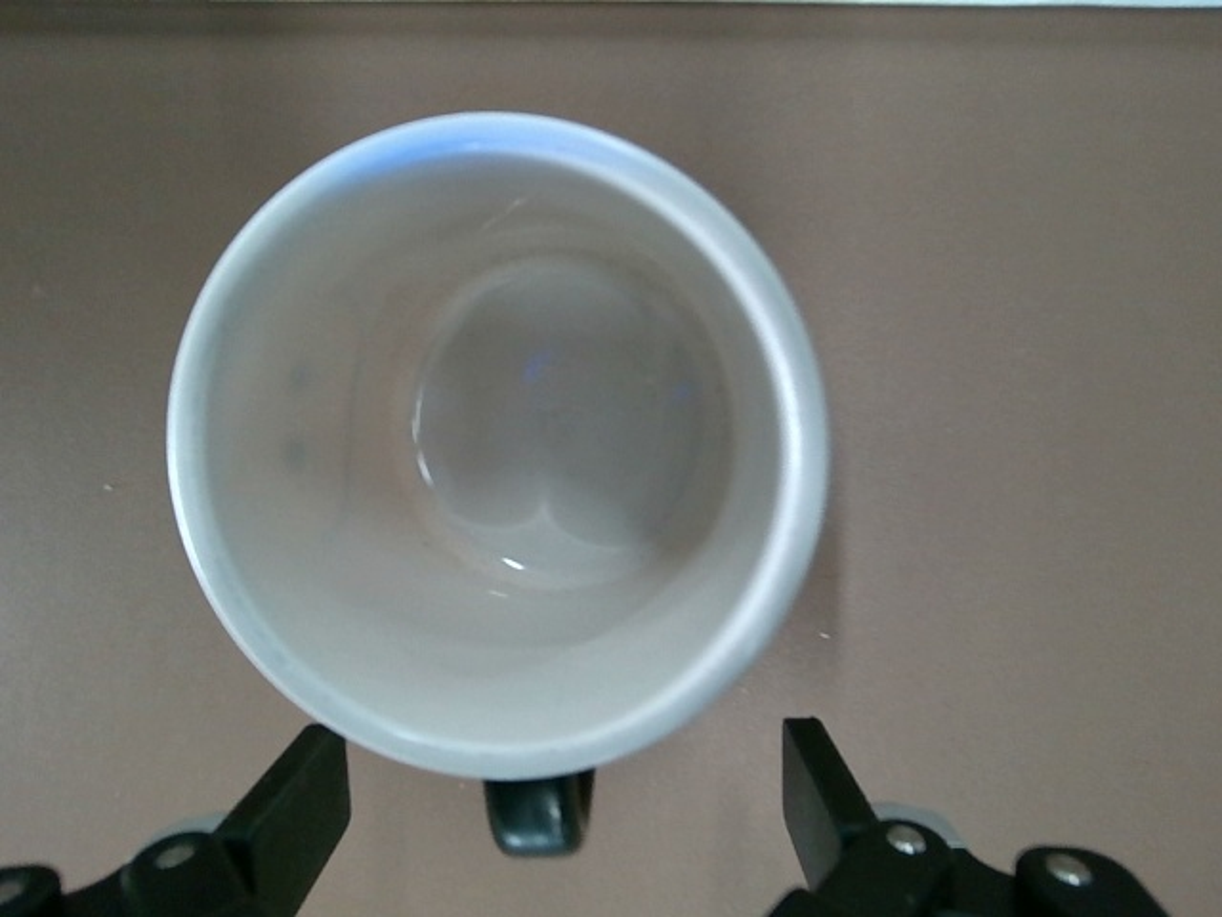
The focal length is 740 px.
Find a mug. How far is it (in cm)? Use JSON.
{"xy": [499, 425], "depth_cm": 19.1}
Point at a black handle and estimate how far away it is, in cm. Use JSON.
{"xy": [537, 816], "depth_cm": 13.2}
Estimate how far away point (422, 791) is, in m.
0.203
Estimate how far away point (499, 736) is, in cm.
11.1
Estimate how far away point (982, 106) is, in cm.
17.9
